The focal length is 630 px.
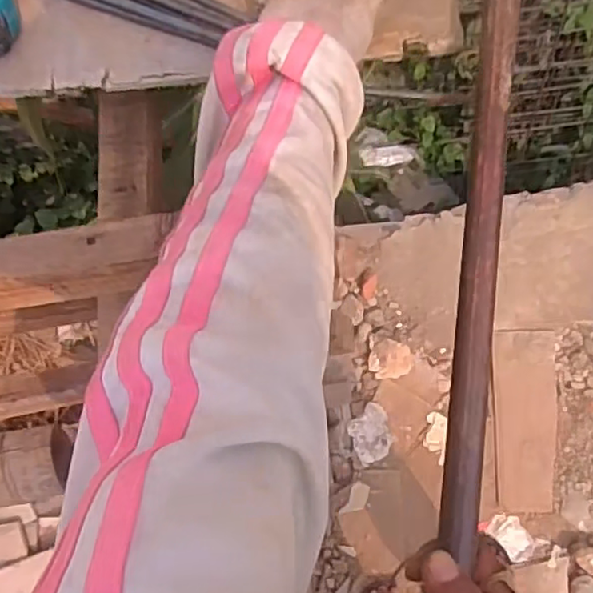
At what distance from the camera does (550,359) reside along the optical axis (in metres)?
1.416

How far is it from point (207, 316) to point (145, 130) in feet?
1.024

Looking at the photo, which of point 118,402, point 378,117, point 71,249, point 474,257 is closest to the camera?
point 118,402

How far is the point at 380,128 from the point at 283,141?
70.20 inches

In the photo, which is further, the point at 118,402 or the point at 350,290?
the point at 350,290

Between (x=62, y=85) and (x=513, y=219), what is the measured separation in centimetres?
127.9

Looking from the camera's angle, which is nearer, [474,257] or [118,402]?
[118,402]

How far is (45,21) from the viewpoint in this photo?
0.474 m

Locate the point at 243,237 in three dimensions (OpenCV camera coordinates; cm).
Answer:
(-2.4, -2.5, 28.9)

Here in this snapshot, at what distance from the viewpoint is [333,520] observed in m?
1.306

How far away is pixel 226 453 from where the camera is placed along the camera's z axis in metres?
0.225

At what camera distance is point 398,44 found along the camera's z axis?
45.6cm

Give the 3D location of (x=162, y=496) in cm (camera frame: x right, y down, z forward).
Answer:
(-4.6, 6.9, 20.8)

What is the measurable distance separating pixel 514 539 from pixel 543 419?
28.8cm

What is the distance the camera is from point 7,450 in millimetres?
416

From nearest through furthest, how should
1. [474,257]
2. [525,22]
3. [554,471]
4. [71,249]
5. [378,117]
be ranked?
[474,257]
[71,249]
[554,471]
[525,22]
[378,117]

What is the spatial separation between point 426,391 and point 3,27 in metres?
1.136

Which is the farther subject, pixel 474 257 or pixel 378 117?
pixel 378 117

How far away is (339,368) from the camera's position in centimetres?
132.2

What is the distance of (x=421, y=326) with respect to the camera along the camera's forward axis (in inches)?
56.00

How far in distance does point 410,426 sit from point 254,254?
116.4cm

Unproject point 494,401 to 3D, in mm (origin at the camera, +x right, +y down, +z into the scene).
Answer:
(437, 234, 1364)

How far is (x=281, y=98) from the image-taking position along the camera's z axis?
34.8 cm
